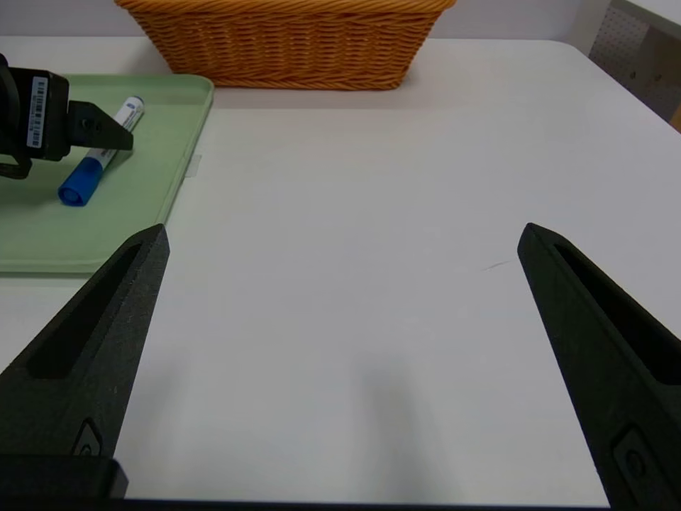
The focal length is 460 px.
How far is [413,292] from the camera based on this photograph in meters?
0.257

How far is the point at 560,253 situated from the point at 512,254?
185 millimetres

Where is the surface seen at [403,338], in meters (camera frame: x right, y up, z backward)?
(0.031, -0.042, -0.233)

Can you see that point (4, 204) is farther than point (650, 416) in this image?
Yes

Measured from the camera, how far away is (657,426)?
0.072 m

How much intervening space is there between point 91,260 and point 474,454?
0.223 metres

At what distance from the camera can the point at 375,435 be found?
0.194 metres

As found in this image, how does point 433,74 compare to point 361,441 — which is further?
point 433,74

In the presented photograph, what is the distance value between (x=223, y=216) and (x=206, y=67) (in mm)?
212

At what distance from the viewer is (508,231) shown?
0.991 ft

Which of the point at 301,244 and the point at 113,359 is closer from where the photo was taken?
the point at 113,359

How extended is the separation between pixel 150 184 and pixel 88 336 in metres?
0.261

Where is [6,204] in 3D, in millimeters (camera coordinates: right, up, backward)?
(-225, 34, -290)

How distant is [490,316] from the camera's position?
0.812 ft

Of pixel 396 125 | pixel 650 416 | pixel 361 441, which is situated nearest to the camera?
pixel 650 416

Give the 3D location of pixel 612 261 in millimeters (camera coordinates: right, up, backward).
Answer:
(161, -4, -286)

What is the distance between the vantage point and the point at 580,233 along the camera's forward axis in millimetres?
305

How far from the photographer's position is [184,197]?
1.018 feet

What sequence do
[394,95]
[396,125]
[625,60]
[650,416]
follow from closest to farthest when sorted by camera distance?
1. [650,416]
2. [396,125]
3. [394,95]
4. [625,60]

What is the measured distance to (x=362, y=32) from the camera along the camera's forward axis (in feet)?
1.308

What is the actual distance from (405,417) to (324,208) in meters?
0.154

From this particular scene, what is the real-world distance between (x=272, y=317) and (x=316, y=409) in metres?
0.057

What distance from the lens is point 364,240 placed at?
287 mm
